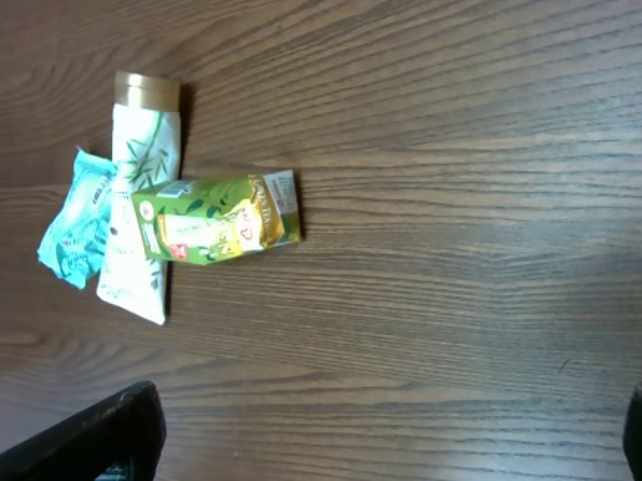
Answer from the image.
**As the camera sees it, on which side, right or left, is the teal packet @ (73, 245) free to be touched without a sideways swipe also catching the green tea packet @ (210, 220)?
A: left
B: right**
A

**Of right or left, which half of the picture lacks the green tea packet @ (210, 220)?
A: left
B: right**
B

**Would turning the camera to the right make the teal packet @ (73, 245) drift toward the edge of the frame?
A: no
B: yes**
B

